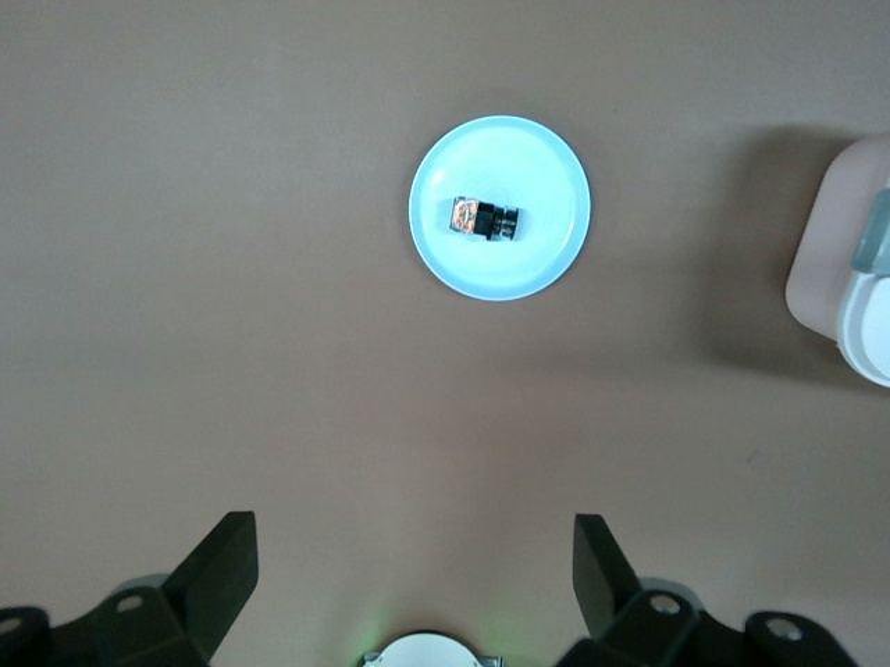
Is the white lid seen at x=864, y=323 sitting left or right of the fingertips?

right

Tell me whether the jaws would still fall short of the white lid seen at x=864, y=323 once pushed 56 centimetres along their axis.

no

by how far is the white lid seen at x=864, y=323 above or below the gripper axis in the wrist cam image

up by 5 centimetres

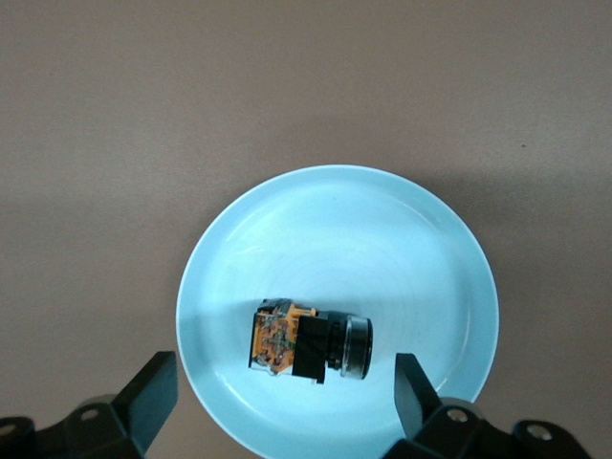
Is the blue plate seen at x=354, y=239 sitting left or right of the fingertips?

right

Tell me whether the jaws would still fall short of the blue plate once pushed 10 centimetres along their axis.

no

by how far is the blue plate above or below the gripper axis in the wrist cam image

up by 5 centimetres

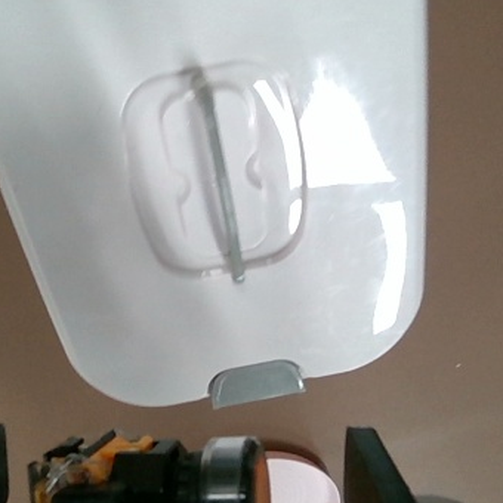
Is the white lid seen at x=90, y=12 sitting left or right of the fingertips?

left

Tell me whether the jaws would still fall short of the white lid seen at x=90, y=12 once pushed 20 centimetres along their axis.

no

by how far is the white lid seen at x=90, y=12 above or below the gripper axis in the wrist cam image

up by 16 centimetres

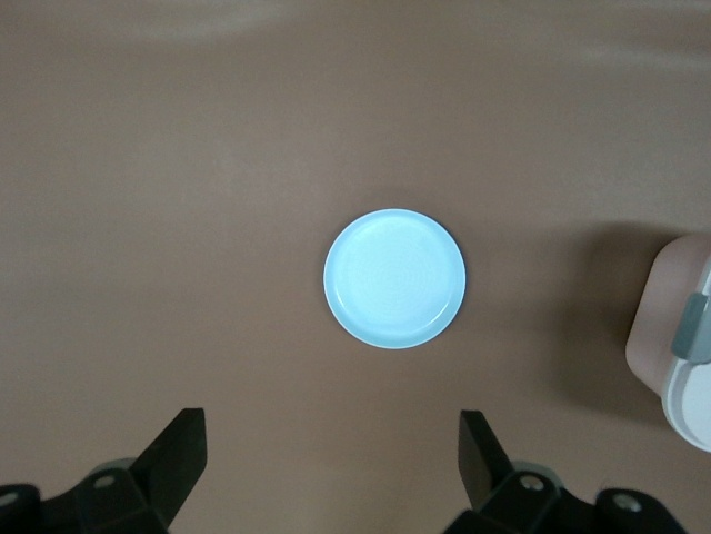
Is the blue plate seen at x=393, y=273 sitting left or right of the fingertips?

right

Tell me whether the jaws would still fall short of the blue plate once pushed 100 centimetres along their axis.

no

